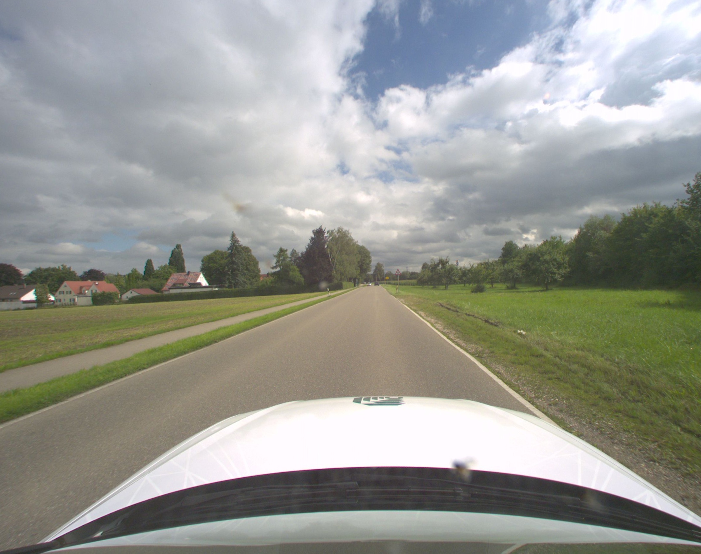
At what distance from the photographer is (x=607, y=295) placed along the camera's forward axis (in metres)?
22.1

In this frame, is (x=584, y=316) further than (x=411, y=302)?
No

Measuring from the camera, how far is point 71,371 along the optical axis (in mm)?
8567

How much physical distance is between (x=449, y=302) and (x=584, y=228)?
48364 millimetres

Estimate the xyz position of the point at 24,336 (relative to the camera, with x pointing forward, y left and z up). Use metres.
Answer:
(23.48, 22.70, -4.11)

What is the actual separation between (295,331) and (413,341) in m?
4.06

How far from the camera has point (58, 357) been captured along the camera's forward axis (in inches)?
419

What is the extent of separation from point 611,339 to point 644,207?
46958mm

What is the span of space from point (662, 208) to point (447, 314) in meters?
42.1

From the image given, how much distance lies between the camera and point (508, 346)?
669cm

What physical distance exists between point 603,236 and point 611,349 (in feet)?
164

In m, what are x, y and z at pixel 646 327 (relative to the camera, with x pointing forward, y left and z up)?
(6.97, -7.29, -1.23)

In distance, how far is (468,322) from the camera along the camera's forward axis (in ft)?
34.3

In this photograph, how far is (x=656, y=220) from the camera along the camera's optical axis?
114 ft

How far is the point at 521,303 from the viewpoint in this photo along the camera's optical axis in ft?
52.3

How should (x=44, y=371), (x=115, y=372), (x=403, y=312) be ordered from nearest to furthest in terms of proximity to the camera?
(x=115, y=372) → (x=44, y=371) → (x=403, y=312)

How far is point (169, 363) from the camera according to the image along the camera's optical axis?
673 centimetres

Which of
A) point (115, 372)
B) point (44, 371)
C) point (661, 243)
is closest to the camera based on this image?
point (115, 372)

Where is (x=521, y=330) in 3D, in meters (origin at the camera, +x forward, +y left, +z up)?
(8.39, -4.92, -1.50)

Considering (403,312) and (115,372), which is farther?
(403,312)

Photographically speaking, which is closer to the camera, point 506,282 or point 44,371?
point 44,371

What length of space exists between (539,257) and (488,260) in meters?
20.5

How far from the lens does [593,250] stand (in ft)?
155
